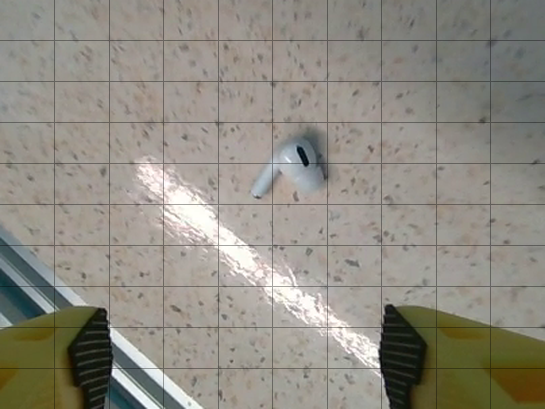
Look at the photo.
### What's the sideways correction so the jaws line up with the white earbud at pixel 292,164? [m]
right 0.019 m

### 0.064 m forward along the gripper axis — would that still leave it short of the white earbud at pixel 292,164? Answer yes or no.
yes

